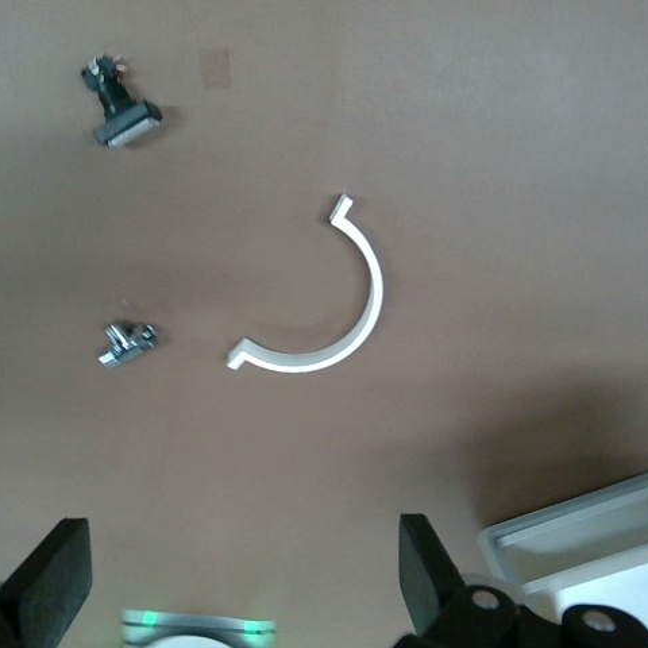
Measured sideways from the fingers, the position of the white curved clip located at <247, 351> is 22 millimeters to the left.
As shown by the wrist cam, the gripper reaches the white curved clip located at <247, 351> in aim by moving up.
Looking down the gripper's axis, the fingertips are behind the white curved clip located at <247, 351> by 344 millimeters.
